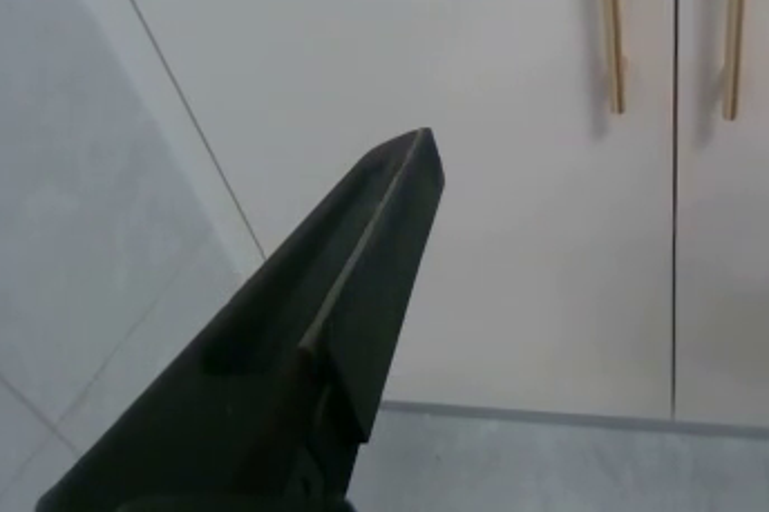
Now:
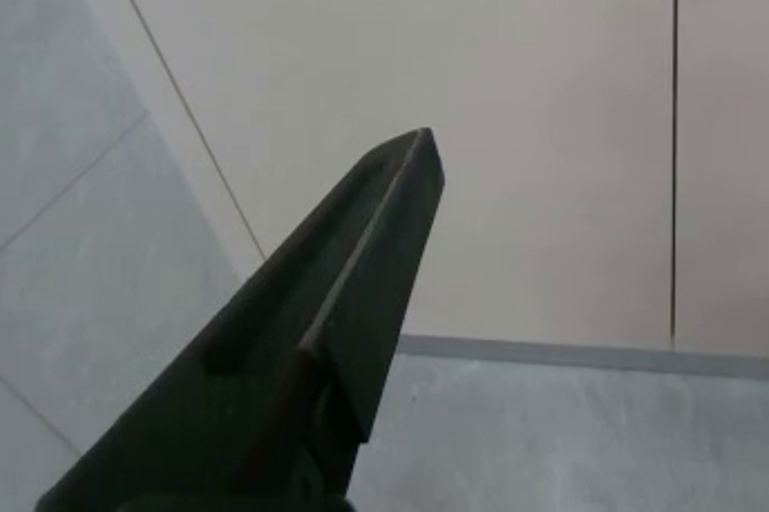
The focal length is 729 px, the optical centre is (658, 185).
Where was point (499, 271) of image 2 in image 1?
[518, 355]
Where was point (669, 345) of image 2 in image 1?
[669, 414]
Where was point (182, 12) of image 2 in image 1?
[245, 151]
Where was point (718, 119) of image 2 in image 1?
[712, 241]
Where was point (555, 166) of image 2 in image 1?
[569, 274]
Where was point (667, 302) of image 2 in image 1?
[668, 381]
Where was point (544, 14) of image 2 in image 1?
[561, 160]
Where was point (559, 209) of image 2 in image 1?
[573, 307]
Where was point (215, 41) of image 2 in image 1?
[273, 174]
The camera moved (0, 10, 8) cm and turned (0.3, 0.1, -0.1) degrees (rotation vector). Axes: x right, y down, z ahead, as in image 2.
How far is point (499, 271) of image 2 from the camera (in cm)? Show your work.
In image 1: (518, 355)
Lens distortion: small
Corrected for the turn = (518, 355) rotated by (-0.3, -0.1, 0.1) degrees = (516, 359)
Parallax in y = 359 - 271 = 88 px
Pixels from centre = 359 - 185 = 174 px
Depth = (focal length * move down - pixels from centre * move ahead) / parallax = (729 * 10 - 174 * 8) / 88 = (7290 - 1392) / 88 = 5898 / 88 = 67.0 cm
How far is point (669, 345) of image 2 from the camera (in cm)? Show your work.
In image 1: (669, 414)
Lens distortion: small
Corrected for the turn = (669, 414) rotated by (-0.3, -0.1, 0.1) degrees = (667, 418)
Parallax in y = 418 - 345 = 73 px
Pixels from centre = 418 - 185 = 233 px
Depth = (focal length * move down - pixels from centre * move ahead) / parallax = (729 * 10 - 233 * 8) / 73 = (7290 - 1864) / 73 = 5426 / 73 = 74.3 cm
